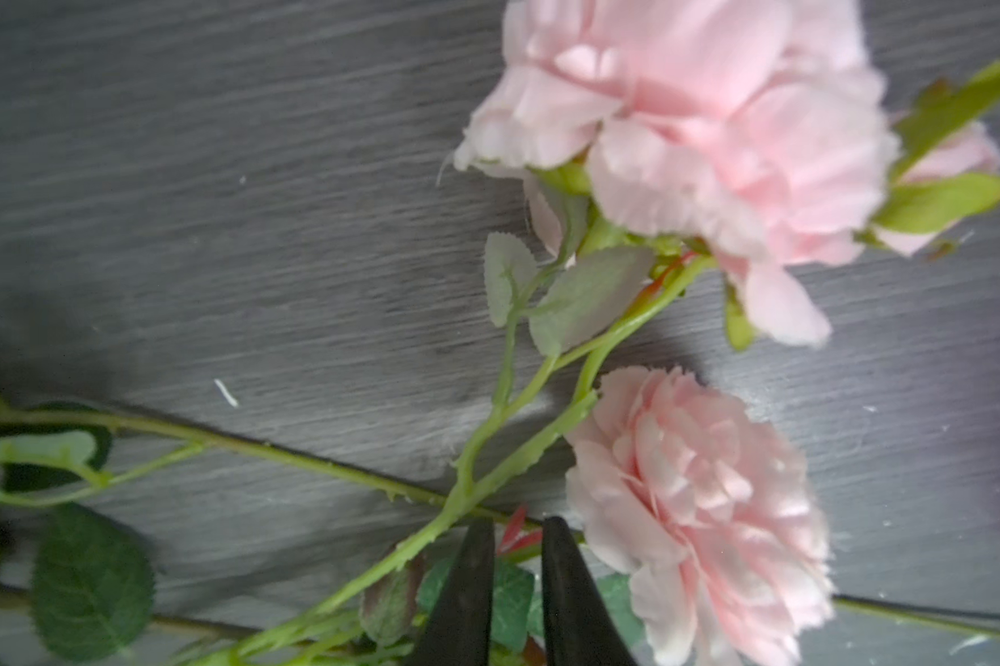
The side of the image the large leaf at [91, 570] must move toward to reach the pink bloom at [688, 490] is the right.
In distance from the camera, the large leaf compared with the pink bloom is farther.
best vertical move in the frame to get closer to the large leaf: down
